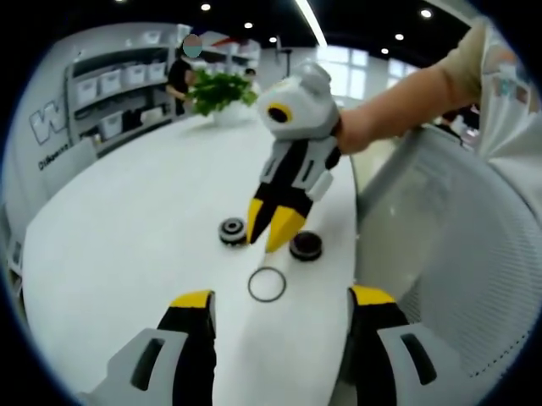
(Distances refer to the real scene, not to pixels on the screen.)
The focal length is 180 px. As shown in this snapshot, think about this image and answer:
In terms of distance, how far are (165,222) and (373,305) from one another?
0.31 meters

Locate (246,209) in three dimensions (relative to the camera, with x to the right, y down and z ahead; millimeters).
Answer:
(-53, 2, 296)

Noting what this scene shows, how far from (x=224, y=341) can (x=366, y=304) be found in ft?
0.46

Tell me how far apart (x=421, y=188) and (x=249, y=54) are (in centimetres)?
432.5

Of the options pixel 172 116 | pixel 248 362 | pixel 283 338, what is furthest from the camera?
pixel 172 116

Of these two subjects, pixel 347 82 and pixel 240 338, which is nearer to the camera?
pixel 240 338

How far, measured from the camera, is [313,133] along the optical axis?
0.17 meters

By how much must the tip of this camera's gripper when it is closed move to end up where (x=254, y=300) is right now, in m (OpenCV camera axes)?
(-0.029, 0.041, 0.060)

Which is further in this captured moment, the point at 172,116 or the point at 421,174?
the point at 172,116

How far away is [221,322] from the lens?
0.15 meters

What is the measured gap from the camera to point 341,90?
11.893ft

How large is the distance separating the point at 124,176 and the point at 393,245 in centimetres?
69.5

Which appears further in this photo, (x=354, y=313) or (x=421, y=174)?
(x=421, y=174)

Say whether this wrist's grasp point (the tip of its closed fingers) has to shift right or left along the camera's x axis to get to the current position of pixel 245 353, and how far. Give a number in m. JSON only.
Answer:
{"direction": "left", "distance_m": 0.035}

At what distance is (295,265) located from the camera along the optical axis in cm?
21.5

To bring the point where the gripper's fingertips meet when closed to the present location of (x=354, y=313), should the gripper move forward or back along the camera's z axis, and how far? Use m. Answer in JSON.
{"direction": "back", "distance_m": 0.041}

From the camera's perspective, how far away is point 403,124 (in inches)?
7.97

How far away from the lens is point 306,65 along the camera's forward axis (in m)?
0.13

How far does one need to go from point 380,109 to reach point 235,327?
0.32 metres

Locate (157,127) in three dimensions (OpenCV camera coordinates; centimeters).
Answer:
(-179.3, -121.1, 205.3)

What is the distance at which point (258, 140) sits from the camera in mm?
591

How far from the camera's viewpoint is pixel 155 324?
5.26 inches

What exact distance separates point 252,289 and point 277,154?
15.9 cm

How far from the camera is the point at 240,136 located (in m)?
0.64

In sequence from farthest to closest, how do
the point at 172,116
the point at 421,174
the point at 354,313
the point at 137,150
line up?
the point at 172,116, the point at 137,150, the point at 421,174, the point at 354,313

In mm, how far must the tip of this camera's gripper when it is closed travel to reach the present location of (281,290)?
79

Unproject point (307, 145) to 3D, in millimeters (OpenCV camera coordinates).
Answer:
(33, -70, 192)
